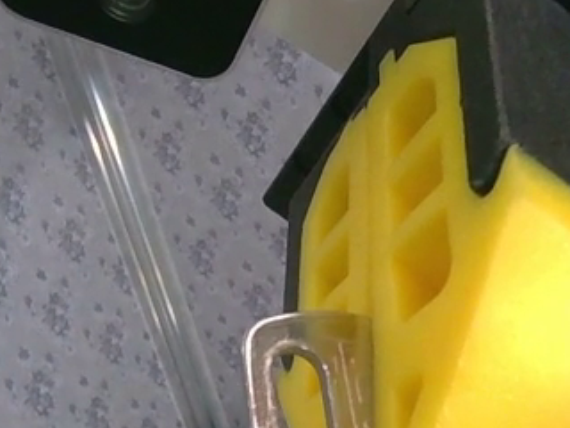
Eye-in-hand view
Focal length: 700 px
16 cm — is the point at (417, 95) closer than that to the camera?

Yes

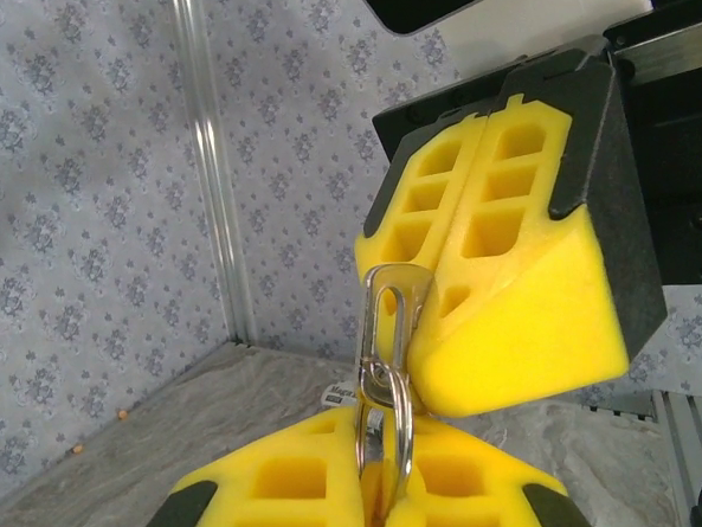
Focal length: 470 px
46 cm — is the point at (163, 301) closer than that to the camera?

No

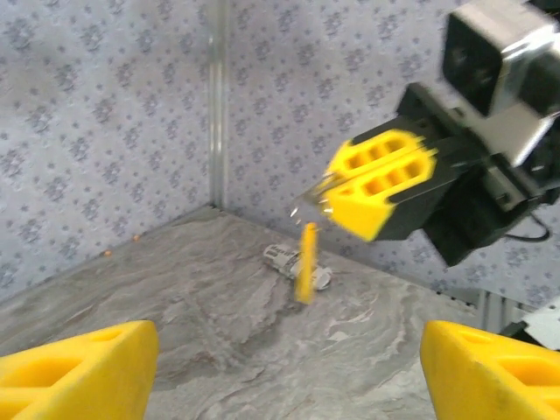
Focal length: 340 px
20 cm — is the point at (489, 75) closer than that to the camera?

Yes

